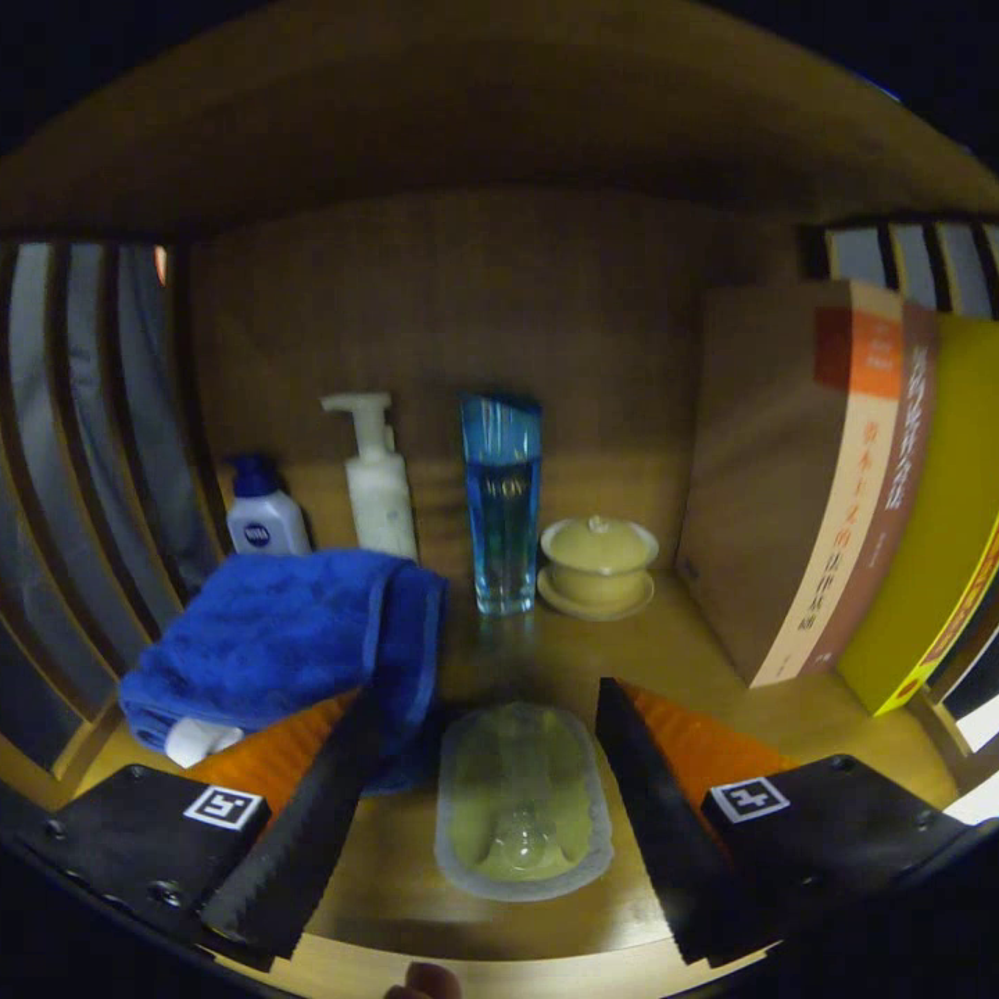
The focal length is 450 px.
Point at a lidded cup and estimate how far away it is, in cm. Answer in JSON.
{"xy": [600, 562], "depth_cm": 30.7}
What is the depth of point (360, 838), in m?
0.169
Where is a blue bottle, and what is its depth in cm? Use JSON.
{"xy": [501, 502], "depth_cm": 31.0}
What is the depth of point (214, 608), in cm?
25.5
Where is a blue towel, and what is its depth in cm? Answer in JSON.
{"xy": [287, 638], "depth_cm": 22.0}
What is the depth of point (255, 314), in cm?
31.2
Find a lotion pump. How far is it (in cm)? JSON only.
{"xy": [375, 479], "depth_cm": 33.5}
